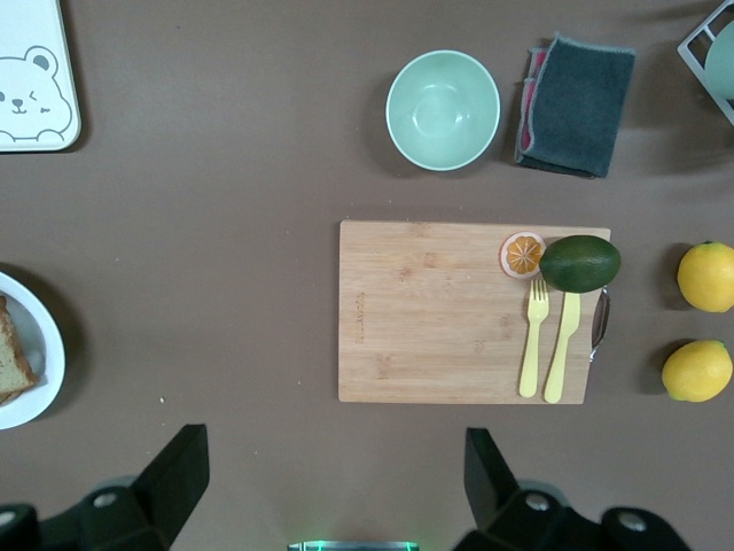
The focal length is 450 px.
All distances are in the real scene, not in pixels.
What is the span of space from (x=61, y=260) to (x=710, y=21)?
80.7 cm

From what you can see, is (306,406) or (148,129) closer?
(148,129)

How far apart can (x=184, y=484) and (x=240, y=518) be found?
606mm

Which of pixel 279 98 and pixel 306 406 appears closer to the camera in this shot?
pixel 279 98

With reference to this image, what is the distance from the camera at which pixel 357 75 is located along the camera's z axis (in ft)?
1.65

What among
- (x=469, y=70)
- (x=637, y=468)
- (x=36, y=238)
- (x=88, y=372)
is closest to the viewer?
(x=469, y=70)

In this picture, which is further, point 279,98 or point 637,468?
point 637,468

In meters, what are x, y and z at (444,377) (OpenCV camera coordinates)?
(0.097, 0.130, 0.579)

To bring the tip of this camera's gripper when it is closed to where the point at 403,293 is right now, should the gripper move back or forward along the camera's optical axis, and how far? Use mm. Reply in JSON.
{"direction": "forward", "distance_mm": 386}

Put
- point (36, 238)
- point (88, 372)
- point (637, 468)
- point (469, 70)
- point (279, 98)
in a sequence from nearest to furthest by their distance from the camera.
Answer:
point (469, 70)
point (279, 98)
point (36, 238)
point (88, 372)
point (637, 468)

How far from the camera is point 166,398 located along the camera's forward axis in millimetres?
598

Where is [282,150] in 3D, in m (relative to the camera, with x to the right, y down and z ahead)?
(-0.102, -0.149, 0.522)

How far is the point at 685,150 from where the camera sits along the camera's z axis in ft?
1.72

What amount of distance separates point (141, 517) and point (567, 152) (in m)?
0.52

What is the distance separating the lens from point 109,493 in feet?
0.36

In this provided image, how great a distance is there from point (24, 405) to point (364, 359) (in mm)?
441

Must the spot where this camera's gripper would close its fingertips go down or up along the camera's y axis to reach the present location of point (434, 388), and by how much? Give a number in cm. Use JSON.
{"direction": "down", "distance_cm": 8.6}

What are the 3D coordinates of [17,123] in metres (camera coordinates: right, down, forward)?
(-0.407, -0.178, 0.508)

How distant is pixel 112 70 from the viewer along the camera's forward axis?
1.637 ft

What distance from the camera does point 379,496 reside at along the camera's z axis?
63.7cm

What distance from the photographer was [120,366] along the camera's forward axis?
58.6 cm

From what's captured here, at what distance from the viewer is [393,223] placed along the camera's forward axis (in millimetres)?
531

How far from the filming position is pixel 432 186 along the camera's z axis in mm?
533

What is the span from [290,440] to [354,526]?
17.0cm

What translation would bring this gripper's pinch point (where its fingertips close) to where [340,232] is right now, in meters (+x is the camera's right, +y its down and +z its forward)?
(-0.026, -0.115, 0.381)

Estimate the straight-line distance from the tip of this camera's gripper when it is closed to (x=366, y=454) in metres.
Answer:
0.49

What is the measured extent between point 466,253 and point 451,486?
13.48 inches
